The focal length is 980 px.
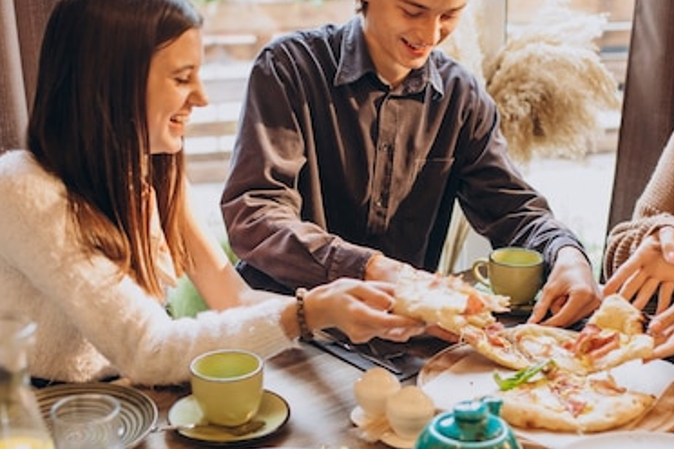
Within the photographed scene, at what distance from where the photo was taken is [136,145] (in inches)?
63.6

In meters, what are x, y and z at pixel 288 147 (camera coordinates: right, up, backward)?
(-0.10, 0.17, -2.11)

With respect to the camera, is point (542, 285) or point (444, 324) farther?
point (542, 285)

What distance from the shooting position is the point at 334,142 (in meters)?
2.21

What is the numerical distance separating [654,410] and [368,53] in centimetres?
109

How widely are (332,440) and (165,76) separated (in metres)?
0.66

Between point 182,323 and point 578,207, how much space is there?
219cm

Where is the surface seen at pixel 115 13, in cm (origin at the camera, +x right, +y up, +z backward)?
(-35, 33, -155)

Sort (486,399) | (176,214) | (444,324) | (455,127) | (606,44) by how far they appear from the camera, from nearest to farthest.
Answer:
(486,399) → (444,324) → (176,214) → (455,127) → (606,44)

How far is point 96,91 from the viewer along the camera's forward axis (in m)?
1.57

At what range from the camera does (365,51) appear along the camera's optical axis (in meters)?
2.20

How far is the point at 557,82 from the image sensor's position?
9.01 ft

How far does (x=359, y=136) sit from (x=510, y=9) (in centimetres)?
110

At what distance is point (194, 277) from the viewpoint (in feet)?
6.36

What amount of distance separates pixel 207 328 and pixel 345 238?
803 mm

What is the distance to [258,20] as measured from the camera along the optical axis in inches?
112

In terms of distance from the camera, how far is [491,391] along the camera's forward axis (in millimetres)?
1495

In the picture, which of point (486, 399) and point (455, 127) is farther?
point (455, 127)

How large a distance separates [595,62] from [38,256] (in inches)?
72.0

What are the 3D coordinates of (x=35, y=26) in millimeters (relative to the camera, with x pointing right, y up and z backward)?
(-649, 427, -2126)

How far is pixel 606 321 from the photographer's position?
1.65 meters

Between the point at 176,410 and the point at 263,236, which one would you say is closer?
the point at 176,410

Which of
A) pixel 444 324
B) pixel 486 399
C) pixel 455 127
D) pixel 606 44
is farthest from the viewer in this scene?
pixel 606 44
